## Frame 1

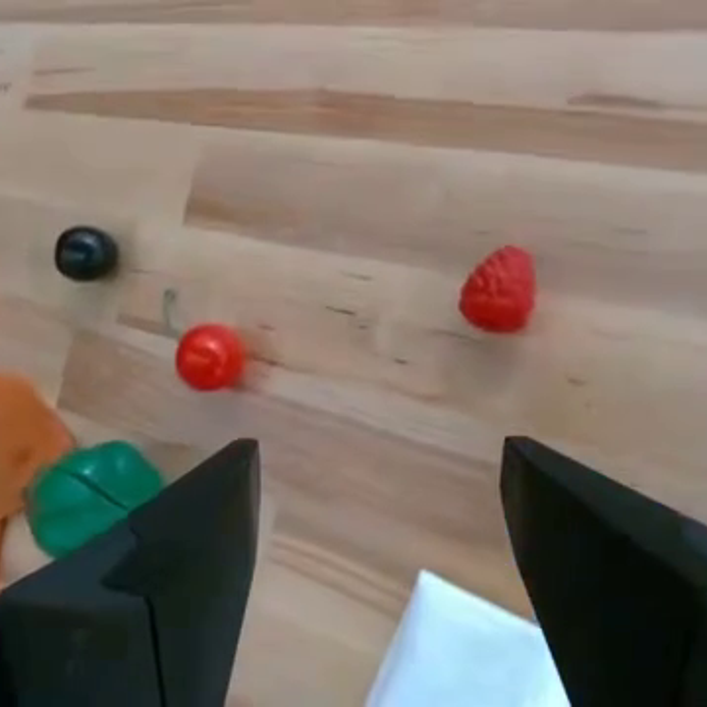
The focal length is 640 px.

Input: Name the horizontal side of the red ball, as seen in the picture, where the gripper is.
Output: right
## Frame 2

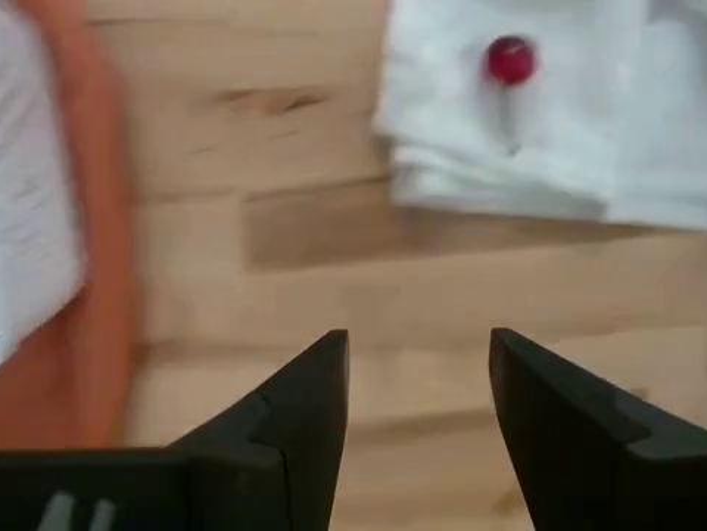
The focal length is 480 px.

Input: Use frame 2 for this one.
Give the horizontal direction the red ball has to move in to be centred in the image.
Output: left
